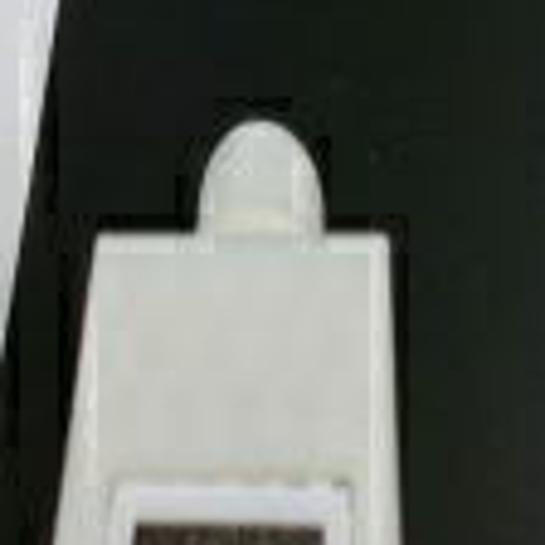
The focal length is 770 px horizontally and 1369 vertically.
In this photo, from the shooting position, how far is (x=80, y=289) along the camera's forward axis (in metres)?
0.136

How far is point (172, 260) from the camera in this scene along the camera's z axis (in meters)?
0.092

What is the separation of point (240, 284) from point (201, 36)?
74 millimetres

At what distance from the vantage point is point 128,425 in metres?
0.085

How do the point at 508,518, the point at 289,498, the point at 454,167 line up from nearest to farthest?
the point at 289,498
the point at 508,518
the point at 454,167

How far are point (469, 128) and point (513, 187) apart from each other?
0.011 m

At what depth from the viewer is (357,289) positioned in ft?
0.293

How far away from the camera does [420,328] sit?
12.9 cm

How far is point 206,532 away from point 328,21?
9.2 centimetres

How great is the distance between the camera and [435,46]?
0.154m

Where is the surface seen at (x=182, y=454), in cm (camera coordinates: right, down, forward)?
(-1.0, 1.1, 8.3)

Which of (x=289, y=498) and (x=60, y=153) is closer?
(x=289, y=498)

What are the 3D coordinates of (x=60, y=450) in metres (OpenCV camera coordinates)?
(-0.034, 0.016, 0.124)

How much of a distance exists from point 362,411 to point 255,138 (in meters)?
0.043

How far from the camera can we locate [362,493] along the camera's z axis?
8.0 cm

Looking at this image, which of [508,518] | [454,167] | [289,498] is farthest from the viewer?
[454,167]

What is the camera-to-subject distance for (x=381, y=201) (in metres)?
0.140

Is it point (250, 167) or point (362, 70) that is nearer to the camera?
point (250, 167)

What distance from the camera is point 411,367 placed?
126 mm

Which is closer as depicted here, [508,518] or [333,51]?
[508,518]

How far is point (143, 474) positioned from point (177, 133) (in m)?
0.071

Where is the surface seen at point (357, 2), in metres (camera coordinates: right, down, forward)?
(0.018, -0.032, 0.159)
